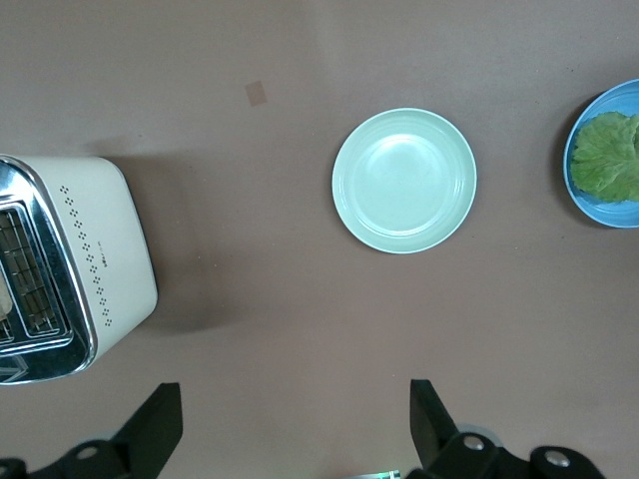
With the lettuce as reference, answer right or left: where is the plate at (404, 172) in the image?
left
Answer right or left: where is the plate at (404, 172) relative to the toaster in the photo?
right
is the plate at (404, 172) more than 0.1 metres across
yep
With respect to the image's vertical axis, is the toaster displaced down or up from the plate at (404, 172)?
down
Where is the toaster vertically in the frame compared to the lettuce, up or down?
down
